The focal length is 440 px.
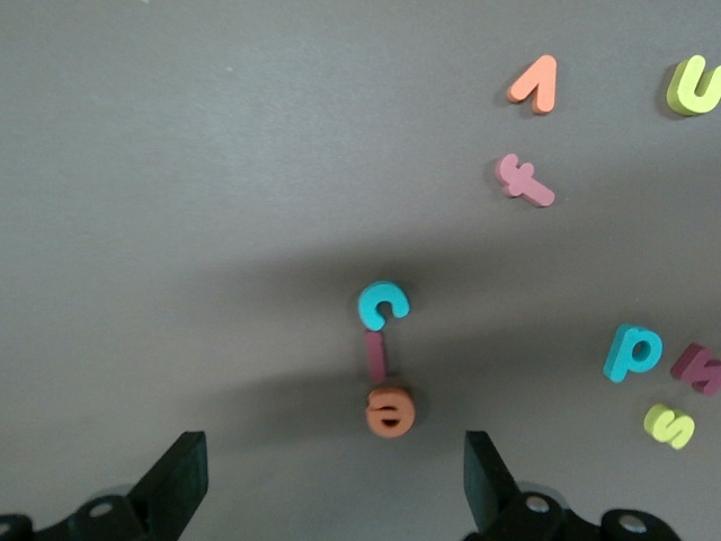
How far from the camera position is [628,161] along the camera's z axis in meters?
0.22

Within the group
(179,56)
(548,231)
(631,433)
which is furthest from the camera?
(631,433)

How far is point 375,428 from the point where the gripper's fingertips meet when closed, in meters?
0.07

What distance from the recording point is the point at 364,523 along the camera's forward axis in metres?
0.25

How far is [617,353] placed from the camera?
231 millimetres

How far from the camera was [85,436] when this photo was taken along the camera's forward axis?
227 mm

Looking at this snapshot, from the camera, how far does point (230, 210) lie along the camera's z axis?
0.21m

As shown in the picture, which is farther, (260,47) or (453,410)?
(453,410)

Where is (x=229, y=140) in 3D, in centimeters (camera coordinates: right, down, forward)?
(-6.4, -6.4, 20.6)

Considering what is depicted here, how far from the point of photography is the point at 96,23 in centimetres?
19.3

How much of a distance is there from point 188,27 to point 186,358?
0.16 metres

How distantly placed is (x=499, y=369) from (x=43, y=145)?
0.25m

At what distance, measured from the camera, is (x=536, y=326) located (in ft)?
0.76

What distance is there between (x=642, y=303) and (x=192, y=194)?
0.24 metres

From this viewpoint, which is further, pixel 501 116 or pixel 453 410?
pixel 453 410

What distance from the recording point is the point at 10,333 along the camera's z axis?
8.48 inches

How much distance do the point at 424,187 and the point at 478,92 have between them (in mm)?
52

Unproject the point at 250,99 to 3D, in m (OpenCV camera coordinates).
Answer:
(-0.053, -0.082, 0.203)

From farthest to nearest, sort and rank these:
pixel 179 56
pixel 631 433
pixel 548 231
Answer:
pixel 631 433 → pixel 548 231 → pixel 179 56

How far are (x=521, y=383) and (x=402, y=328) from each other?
74 millimetres

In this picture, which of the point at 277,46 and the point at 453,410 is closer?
the point at 277,46

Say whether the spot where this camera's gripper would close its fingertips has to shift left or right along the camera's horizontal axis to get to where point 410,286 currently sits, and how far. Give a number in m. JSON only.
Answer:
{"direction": "right", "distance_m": 0.034}

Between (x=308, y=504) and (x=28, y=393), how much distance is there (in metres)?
0.16

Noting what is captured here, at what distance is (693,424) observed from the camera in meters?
0.24

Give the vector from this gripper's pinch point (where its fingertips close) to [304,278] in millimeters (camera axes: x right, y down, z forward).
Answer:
(-19, -61, 56)

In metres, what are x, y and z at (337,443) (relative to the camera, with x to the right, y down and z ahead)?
(-0.015, 0.091, 0.237)

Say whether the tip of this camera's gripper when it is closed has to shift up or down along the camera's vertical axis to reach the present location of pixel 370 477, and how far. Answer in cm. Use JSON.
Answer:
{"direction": "down", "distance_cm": 5.0}
